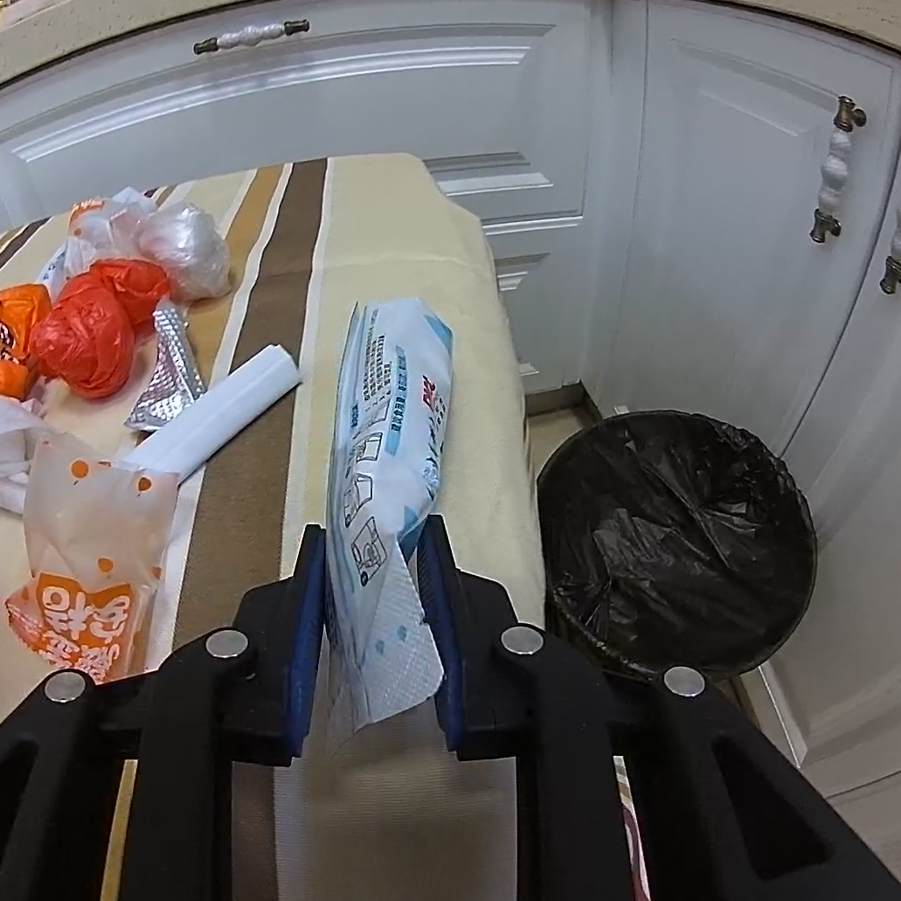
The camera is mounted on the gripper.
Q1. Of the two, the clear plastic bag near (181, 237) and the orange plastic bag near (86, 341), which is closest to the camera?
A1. the orange plastic bag

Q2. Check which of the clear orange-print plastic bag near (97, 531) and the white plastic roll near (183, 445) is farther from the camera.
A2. the white plastic roll

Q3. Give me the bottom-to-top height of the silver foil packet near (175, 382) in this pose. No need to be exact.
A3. 26mm

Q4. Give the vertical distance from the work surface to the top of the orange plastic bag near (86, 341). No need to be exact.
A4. 41mm

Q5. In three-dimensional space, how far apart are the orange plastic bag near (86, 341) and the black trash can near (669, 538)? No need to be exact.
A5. 501mm

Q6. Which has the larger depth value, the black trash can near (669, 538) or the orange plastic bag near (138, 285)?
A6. the black trash can

